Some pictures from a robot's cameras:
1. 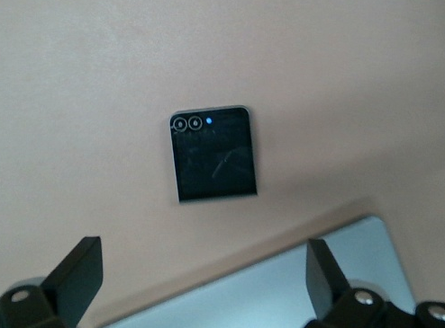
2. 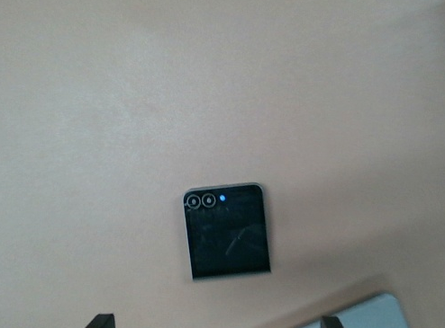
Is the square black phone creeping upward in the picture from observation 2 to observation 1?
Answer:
yes
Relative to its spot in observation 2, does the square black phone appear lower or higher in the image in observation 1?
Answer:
higher
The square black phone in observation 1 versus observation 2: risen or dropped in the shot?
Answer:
risen
